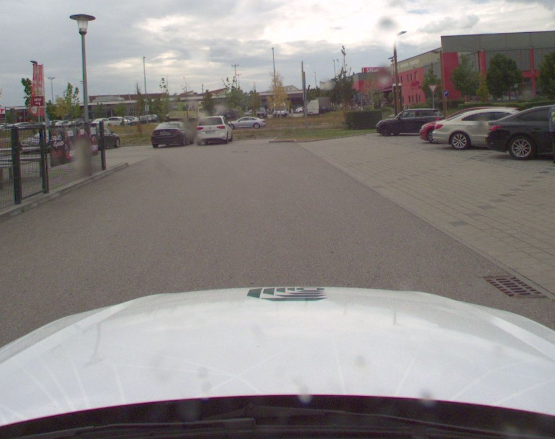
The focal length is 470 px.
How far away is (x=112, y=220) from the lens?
702 centimetres

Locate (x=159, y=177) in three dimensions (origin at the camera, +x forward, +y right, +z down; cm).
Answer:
(1144, -283, -99)

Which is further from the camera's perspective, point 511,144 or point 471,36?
point 471,36

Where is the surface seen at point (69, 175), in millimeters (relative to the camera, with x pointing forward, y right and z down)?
(11784, -5134, -1085)

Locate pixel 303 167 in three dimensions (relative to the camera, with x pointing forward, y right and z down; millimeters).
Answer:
(13018, 734, -1416)

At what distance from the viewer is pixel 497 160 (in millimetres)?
12539

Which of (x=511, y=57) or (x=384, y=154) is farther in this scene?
(x=511, y=57)

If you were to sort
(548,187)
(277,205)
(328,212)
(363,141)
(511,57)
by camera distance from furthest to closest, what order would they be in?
1. (511,57)
2. (363,141)
3. (548,187)
4. (277,205)
5. (328,212)

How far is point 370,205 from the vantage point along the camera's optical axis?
776 centimetres

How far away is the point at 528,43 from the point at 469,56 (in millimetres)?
15107

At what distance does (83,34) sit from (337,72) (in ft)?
81.8

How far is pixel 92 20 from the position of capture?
1167 cm

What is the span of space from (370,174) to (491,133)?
168 inches

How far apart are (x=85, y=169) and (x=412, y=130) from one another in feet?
58.4

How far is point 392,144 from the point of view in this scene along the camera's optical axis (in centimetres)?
1988

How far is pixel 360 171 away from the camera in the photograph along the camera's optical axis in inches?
466

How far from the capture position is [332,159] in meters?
15.2

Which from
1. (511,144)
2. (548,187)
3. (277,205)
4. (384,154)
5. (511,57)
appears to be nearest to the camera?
(277,205)

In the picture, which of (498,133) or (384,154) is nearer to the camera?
(498,133)

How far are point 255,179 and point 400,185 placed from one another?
322 cm

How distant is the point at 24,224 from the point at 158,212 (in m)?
1.87

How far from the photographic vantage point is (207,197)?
28.5 feet

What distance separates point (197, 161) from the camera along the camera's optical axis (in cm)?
1535
